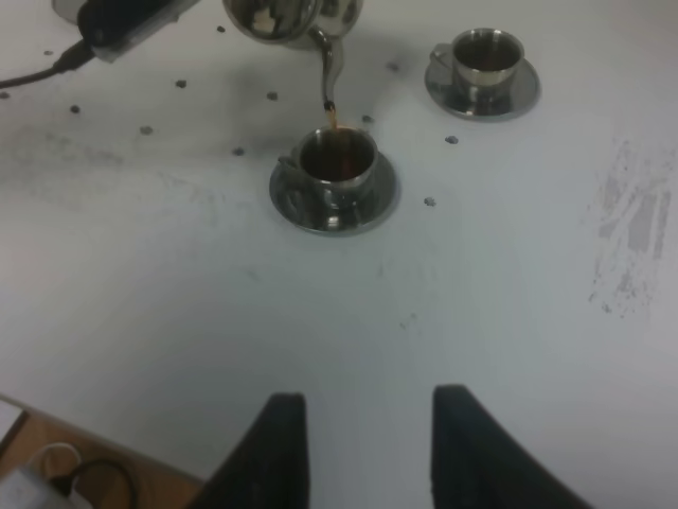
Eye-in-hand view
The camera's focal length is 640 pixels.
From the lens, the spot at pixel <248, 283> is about 431mm away.
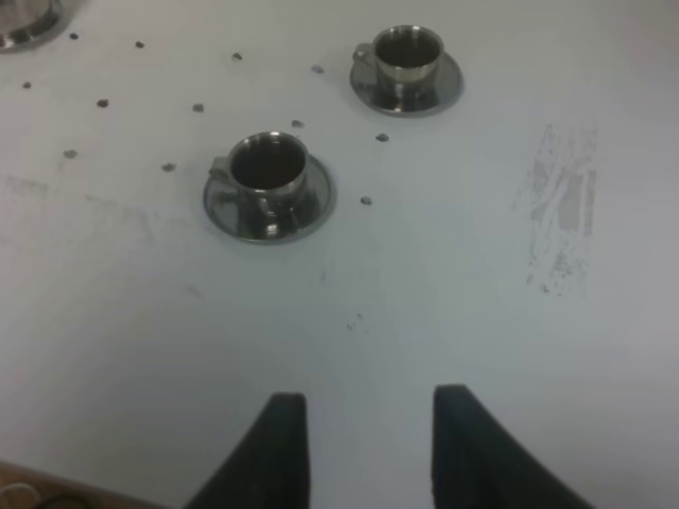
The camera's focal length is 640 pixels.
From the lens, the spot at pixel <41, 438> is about 370mm away.
